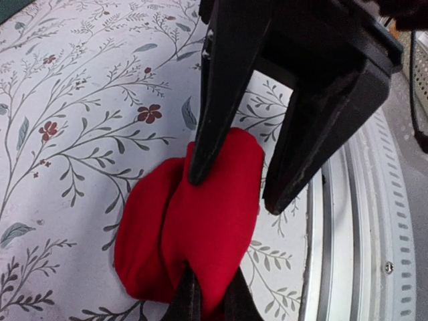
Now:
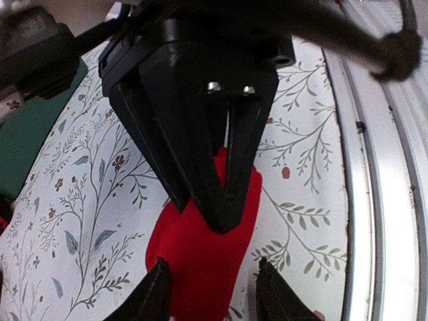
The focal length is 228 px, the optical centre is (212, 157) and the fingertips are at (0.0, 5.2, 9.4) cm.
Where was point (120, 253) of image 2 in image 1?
[39, 261]
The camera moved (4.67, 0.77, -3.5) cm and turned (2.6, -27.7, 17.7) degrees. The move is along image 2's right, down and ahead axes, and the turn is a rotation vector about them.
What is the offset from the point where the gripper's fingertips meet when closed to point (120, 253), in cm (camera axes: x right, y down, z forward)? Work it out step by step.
Match in image 1: (39, 261)
Lens distortion: too large to triangulate
Depth ≈ 14.7 cm
Right of the camera ≈ -6.7 cm
Down from the camera ≈ 7.0 cm
Offset = (right, down, depth) - fingertips = (-6.7, 7.0, 14.7) - (0.0, 5.2, 9.4) = (-6.7, 1.8, 5.3) cm
Between the fingers? no
